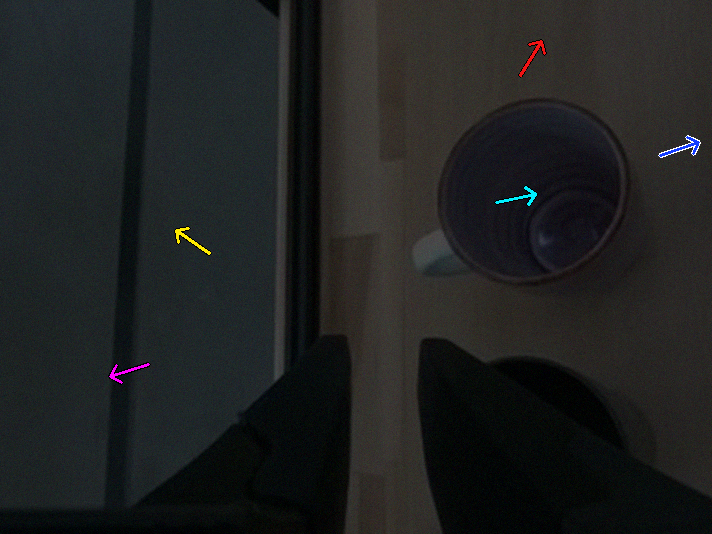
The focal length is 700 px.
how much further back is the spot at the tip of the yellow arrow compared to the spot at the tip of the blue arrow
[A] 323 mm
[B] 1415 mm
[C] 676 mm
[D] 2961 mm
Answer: B
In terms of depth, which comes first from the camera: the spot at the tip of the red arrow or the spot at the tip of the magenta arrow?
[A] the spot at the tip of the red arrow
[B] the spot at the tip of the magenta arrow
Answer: A
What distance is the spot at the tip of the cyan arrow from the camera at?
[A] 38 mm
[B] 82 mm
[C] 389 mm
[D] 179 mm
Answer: C
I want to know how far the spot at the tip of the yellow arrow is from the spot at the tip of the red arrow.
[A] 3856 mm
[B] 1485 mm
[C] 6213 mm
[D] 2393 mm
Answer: B
